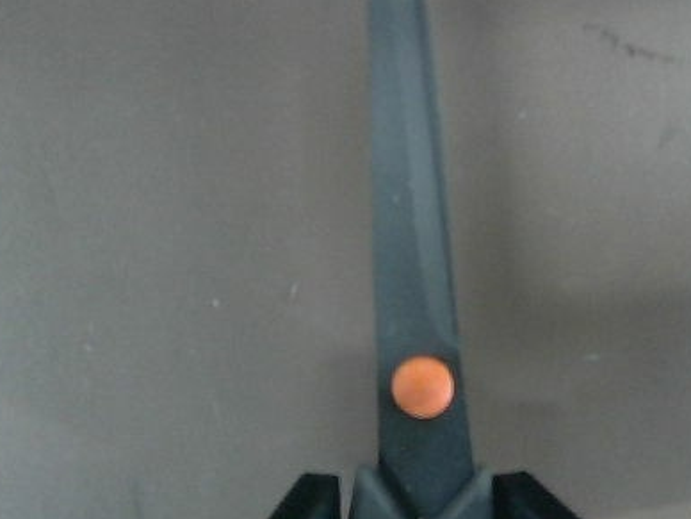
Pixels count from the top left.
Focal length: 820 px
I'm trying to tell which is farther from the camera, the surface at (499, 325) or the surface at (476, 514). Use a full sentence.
Measured from the camera, the farther of the surface at (499, 325) and the surface at (476, 514) is the surface at (499, 325).

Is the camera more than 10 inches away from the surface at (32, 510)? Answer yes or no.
No.

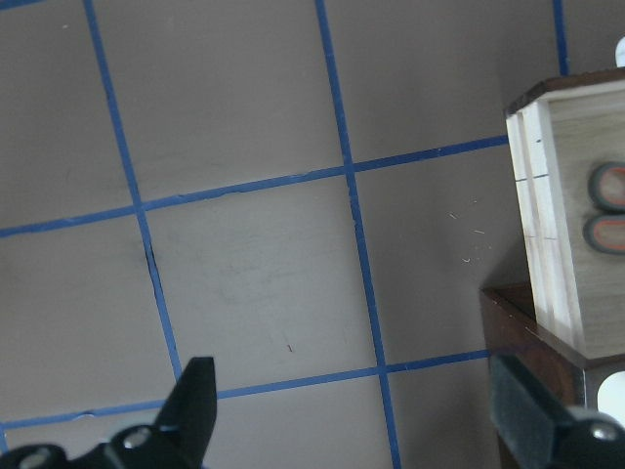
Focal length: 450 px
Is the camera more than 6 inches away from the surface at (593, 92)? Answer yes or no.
Yes.

